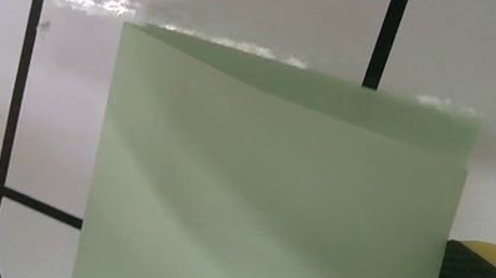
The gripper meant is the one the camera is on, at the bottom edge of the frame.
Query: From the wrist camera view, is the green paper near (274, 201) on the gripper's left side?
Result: no
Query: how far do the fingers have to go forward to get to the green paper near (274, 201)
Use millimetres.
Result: 40
